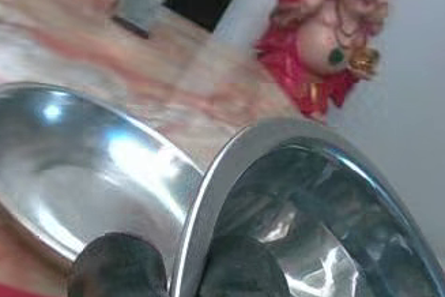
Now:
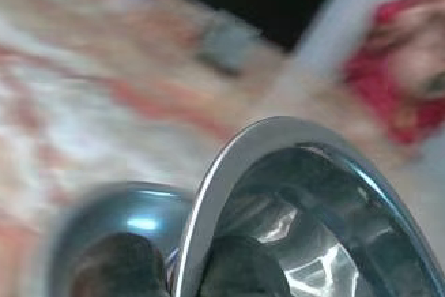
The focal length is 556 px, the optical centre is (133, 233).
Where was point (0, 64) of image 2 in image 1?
out of view
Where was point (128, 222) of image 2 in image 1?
[42, 112]
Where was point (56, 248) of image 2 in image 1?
out of view
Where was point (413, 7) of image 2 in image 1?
out of view
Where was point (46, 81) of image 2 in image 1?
out of view
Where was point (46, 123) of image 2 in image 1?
out of view
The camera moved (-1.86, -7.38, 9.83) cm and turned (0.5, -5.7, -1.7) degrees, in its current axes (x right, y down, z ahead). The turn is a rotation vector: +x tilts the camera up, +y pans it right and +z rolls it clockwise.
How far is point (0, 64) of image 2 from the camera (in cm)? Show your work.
Same point in image 1: out of view, so can't triangulate
Estimated depth ~ 38.7 cm
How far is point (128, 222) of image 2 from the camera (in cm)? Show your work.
Same point in image 1: (42, 112)
Lens distortion: small
With the camera's turn undone = (42, 112) rotated by (-0.5, 5.7, 1.7) degrees = (102, 117)
Parallax in y = 117 - 222 = -105 px
Pixels from centre = 117 - 233 = -116 px
Depth = (focal length * move down - pixels from centre * move ahead) / parallax = (556 * (-7.38) - (-116) * 9.83) / (-105) = (-4103.28 - (-1140.28)) / (-105) = -2963 / (-105) = 28.2 cm
